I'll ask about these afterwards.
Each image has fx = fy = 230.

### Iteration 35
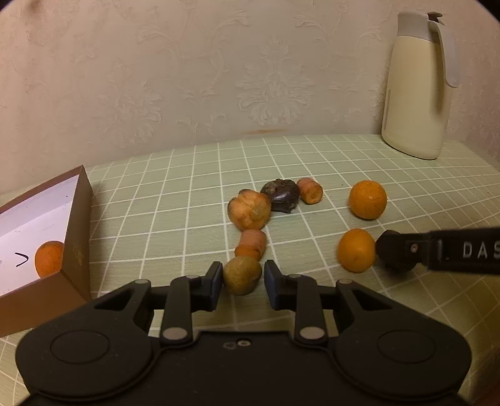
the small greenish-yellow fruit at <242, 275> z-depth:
13.8 centimeters
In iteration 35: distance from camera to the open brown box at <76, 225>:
17.9 centimeters

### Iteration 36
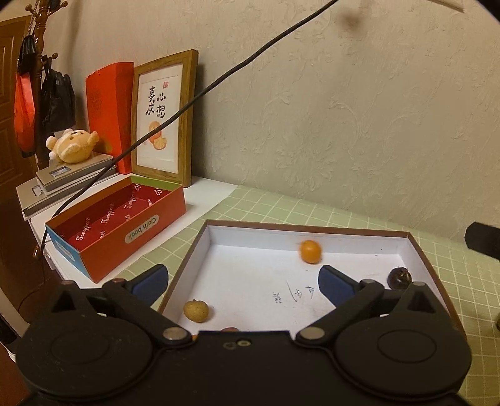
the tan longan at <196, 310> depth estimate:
22.5 centimeters
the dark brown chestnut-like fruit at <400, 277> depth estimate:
25.1 centimeters
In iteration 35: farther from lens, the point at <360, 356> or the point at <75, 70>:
the point at <75, 70>
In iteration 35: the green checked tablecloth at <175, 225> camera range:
22.1 centimeters

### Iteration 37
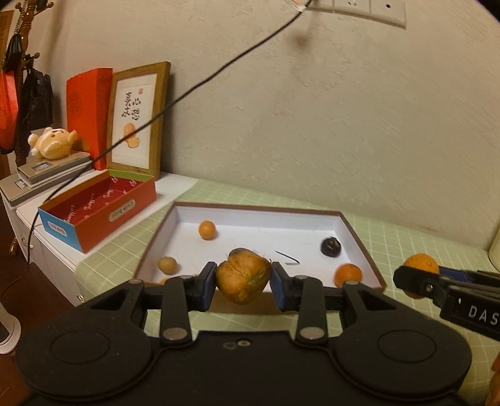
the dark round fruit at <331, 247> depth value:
37.0 centimeters
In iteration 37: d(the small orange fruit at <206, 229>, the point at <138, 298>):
30.7 centimeters

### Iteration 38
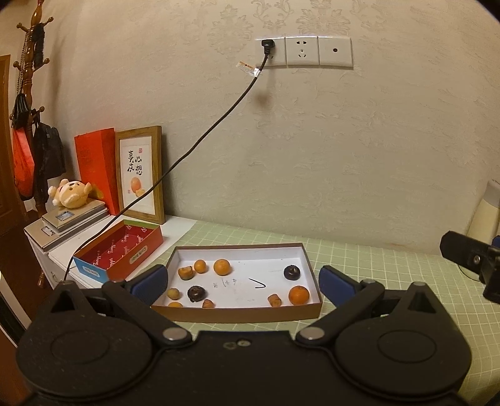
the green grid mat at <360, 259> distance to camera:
55.3 centimeters
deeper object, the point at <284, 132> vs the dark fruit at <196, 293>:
the point at <284, 132>
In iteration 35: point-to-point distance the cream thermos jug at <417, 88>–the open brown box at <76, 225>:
48.7 centimeters
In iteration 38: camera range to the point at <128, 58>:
66.2 centimeters
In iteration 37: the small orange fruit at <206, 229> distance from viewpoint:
38.5 centimeters
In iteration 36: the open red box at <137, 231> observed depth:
33.8 centimeters
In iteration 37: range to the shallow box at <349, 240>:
37.9 centimeters
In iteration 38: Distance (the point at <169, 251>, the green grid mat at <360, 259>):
52.3 centimeters
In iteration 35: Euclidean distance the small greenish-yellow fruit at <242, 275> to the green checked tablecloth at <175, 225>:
11.0 centimeters
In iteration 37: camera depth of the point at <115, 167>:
67.7 centimeters
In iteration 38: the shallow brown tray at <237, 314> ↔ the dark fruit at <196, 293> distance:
10.6 centimeters
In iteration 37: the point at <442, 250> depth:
39.6 centimeters
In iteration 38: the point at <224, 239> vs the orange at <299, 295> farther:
the point at <224, 239>
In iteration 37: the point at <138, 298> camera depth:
8.0 centimeters
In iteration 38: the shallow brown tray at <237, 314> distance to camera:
39.0 centimeters
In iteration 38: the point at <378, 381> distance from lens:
3.6 centimeters
